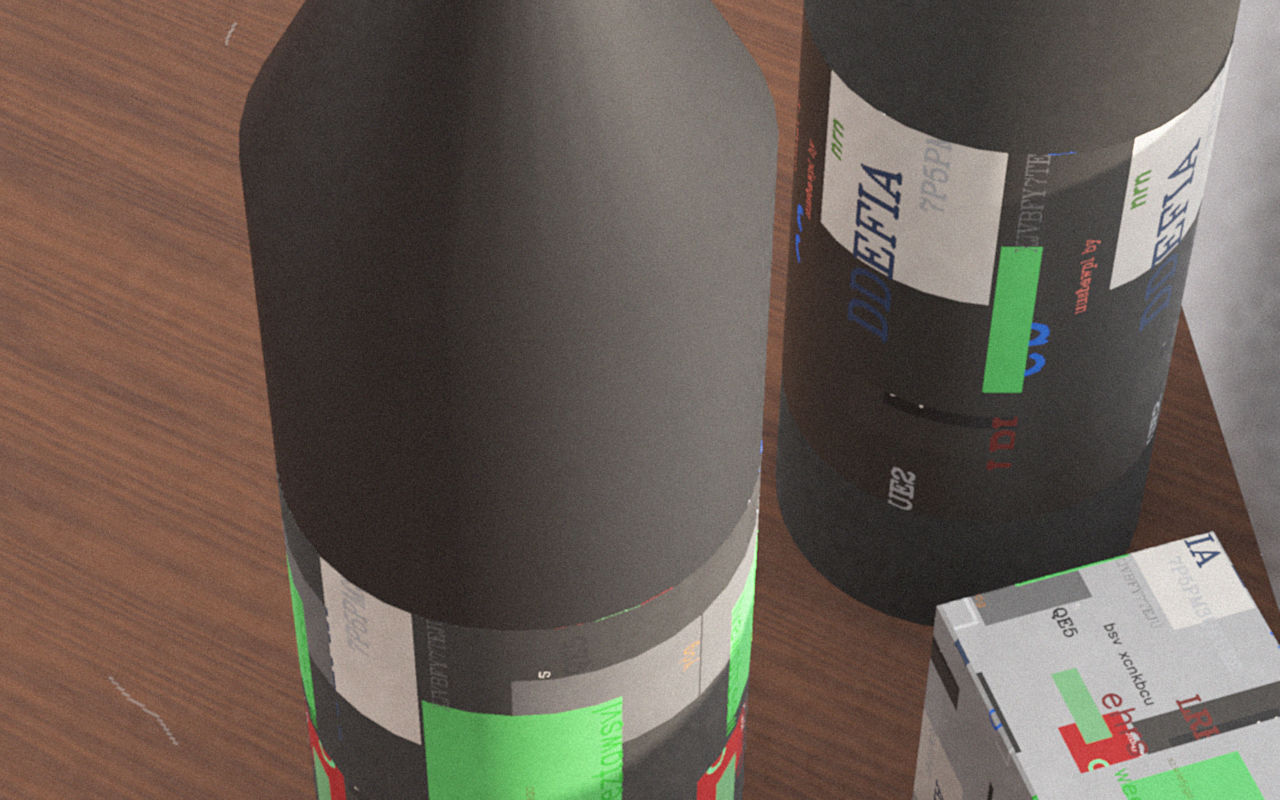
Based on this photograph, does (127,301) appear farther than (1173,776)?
Yes

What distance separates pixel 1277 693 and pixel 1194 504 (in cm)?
13.1

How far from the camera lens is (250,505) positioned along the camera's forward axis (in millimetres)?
774

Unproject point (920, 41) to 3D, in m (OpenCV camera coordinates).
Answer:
(0.054, -0.069, 0.621)

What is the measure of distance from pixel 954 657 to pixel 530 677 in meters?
0.126

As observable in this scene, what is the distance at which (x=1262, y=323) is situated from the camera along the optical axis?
2.455ft

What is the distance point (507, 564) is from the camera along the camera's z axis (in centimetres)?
54.3

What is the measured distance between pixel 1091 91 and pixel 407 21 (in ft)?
0.603

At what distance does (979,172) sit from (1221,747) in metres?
0.124

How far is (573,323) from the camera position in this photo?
0.500 metres

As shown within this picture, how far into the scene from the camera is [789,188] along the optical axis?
846mm

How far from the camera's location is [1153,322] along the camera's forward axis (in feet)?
2.274

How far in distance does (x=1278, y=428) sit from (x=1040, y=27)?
17.0 cm

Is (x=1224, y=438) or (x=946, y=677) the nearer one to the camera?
(x=946, y=677)

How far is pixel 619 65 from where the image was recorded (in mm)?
490

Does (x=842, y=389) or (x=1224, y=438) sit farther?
(x=1224, y=438)

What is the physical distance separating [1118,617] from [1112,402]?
0.060 metres

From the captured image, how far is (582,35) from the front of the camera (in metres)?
0.485

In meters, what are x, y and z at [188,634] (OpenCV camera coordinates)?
(-0.105, 0.054, 0.749)

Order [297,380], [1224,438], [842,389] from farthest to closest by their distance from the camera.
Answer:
[1224,438], [842,389], [297,380]

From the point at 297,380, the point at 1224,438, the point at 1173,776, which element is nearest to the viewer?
the point at 297,380

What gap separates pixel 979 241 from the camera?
0.654m

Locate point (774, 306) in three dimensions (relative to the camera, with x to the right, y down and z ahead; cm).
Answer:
(3.4, -2.4, 81.8)
